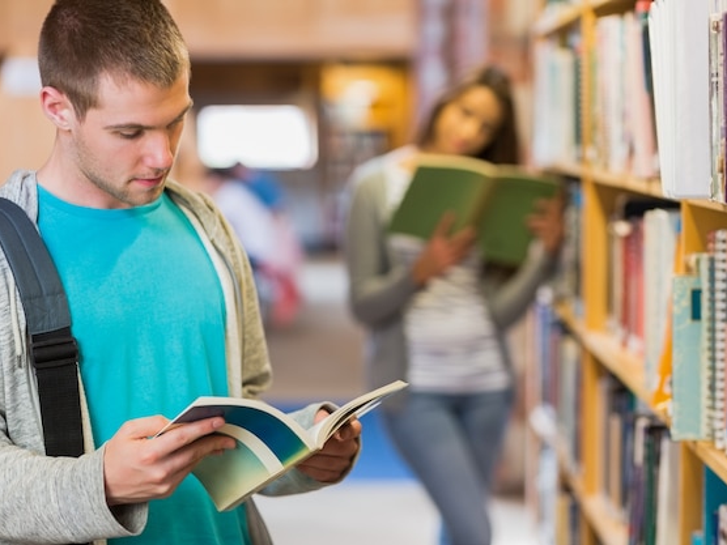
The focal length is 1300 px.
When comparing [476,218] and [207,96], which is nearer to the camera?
[476,218]

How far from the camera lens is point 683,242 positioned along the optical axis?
7.26 feet

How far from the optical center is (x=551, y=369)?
430 centimetres

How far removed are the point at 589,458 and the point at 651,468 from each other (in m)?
0.82

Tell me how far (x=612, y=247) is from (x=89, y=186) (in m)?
1.88

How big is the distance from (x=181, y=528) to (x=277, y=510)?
3638 mm

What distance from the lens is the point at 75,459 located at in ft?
5.34

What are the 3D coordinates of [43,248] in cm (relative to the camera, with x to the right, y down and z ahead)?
(-42, -3, 172)

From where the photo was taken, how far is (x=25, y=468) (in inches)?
63.0

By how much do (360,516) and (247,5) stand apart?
423cm

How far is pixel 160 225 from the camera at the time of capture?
1901 mm

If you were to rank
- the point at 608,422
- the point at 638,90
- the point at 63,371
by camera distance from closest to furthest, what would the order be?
1. the point at 63,371
2. the point at 638,90
3. the point at 608,422

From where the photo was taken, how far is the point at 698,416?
2.15 metres

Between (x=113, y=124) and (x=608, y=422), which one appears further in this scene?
(x=608, y=422)

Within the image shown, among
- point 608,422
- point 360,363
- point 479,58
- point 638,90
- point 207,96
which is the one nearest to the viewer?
point 638,90

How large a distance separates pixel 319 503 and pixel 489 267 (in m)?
2.10

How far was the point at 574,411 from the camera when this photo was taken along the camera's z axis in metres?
3.79

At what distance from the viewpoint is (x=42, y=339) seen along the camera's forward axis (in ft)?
5.52

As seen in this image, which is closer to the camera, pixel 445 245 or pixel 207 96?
pixel 445 245

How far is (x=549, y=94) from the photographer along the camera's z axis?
4055mm

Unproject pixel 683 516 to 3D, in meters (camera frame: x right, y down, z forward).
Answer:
(0.57, 0.44, 2.31)

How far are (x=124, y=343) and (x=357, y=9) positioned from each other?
689cm

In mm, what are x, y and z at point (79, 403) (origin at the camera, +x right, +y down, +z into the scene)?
(-375, 172, 1712)
